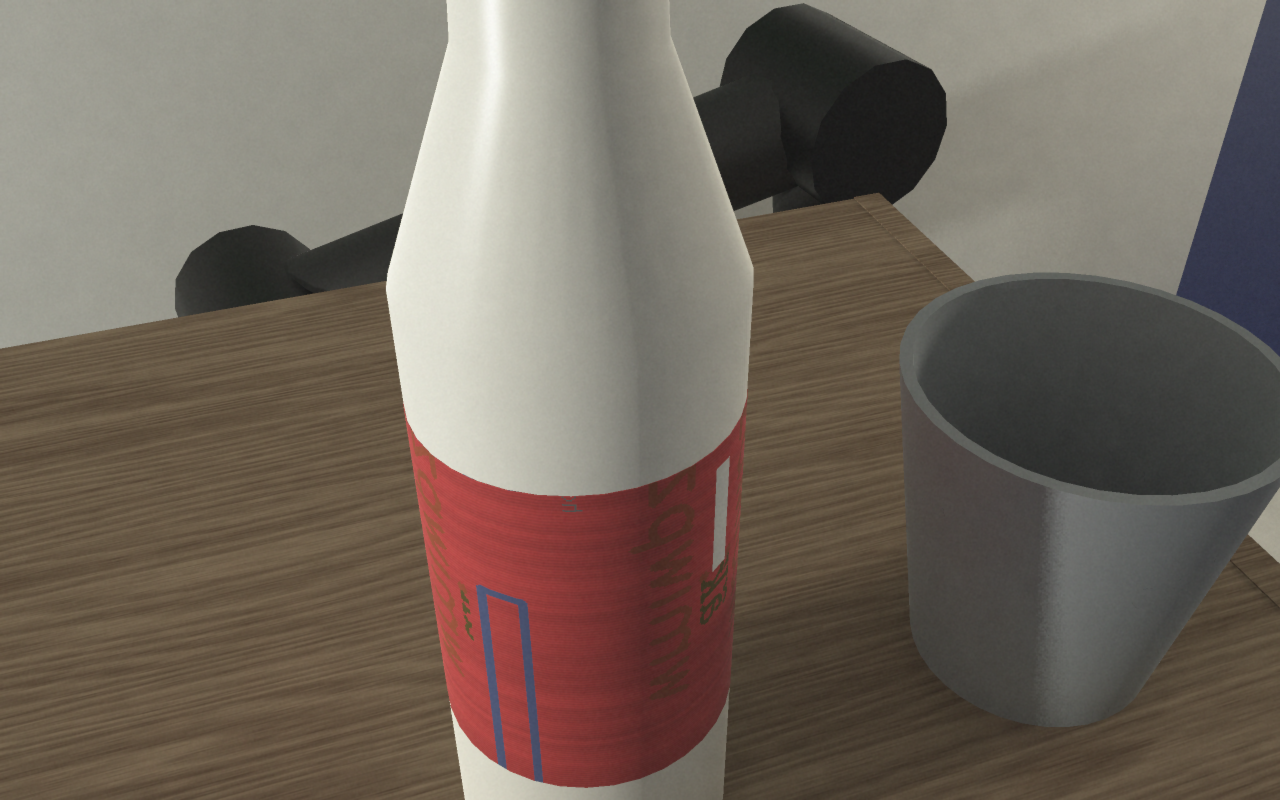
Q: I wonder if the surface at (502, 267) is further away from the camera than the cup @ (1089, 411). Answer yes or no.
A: no
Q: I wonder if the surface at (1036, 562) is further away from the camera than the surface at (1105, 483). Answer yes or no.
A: no
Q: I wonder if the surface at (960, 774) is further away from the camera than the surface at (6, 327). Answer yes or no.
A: no
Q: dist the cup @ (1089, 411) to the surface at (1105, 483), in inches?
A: 0.8
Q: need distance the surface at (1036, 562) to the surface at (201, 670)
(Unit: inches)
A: 8.1
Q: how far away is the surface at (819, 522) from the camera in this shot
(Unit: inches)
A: 13.9
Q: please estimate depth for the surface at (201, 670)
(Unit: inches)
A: 12.2
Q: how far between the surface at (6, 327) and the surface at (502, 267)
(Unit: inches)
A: 27.0
